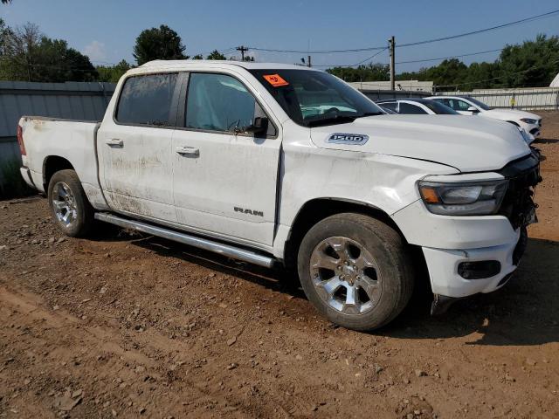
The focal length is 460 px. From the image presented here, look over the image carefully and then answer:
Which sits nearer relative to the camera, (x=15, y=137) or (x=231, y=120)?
(x=231, y=120)

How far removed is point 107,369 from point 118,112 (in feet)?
9.00

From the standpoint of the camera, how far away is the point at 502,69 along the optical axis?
73562 millimetres

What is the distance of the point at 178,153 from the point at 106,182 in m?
1.24

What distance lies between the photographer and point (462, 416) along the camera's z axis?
97.6 inches

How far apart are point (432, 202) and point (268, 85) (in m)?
1.65

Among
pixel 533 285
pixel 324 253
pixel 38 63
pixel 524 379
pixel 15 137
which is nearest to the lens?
pixel 524 379

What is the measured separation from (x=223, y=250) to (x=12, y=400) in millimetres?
1769

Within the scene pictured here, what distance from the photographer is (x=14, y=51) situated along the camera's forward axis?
5016cm

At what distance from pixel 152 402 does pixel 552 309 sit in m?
3.02

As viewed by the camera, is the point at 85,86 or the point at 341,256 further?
the point at 85,86

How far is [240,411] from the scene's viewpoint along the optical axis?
2.59 meters

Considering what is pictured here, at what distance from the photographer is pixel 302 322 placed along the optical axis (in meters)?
3.56

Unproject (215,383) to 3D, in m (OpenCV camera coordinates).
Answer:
(-0.39, 1.07, 2.83)

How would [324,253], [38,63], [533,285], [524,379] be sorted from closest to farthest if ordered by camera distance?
[524,379], [324,253], [533,285], [38,63]

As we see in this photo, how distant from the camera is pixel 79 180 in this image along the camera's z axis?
5.24m

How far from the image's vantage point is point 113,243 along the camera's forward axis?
219 inches

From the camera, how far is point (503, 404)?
2561mm

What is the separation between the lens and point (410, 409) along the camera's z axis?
8.41 ft

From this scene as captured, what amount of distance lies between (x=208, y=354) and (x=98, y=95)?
8.36 m

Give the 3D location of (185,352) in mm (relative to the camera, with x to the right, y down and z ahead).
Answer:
(-648, 985, 3178)

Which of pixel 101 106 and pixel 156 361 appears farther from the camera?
pixel 101 106

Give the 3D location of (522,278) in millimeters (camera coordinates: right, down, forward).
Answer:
(2189, 617, 4145)
